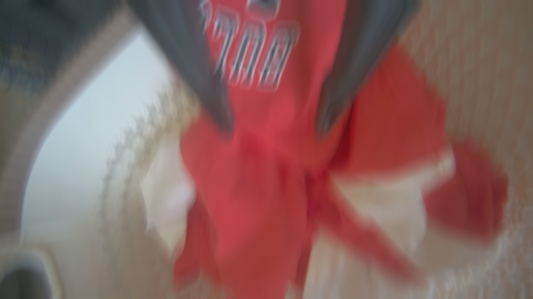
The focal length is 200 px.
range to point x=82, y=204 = 121mm
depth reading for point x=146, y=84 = 133mm
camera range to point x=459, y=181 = 152mm
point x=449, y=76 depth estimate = 158mm
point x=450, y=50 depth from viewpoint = 145mm
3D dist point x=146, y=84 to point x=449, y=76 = 229mm
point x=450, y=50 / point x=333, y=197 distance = 140mm
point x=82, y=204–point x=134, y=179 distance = 38mm
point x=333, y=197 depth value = 156mm
